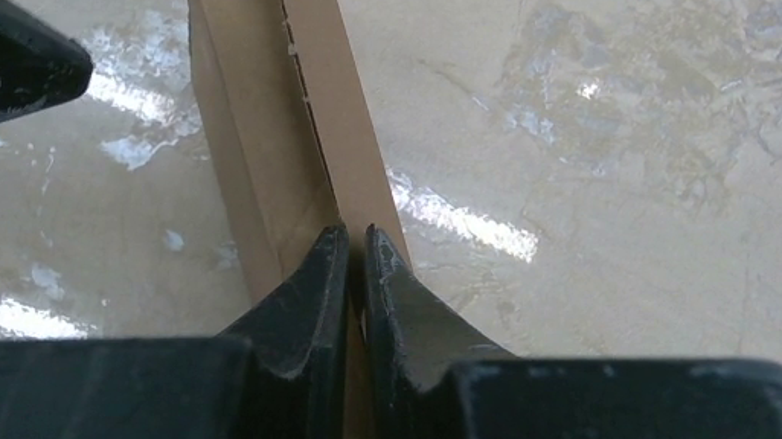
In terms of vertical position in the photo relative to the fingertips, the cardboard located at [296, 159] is further up.
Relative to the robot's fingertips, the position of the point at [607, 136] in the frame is higher.
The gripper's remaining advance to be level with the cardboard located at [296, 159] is 0.025 metres.
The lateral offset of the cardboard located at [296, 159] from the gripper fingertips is 0.016 metres to the left.
